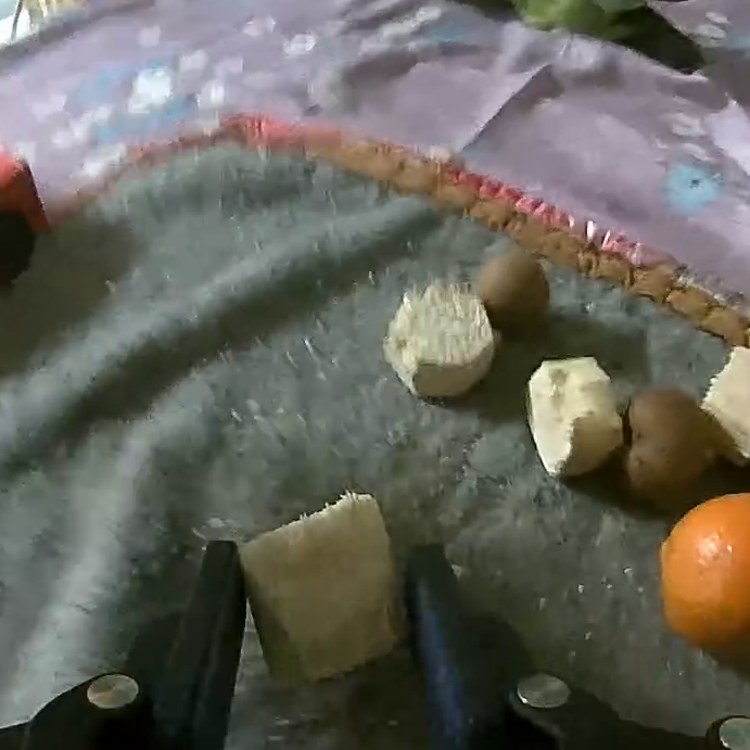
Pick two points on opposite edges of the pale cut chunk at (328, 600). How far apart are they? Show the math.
Physical size ~ 2.9 cm
Endpoints: (303, 515), (349, 671)
Apparent size = sqrt((349 - 303)**2 + (671 - 515)**2) = 163 px
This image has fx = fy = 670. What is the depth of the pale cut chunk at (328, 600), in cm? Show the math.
Depth = focal length * physical size / apparent size = 670 * 2.9 / 163 = 11.9 cm
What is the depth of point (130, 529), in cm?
15.5
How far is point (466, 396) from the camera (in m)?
0.172
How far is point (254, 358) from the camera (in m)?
0.188
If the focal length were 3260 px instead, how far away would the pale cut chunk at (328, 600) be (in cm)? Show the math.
Depth = focal length * physical size / apparent size = 3260 * 2.9 / 163 = 58.0 cm
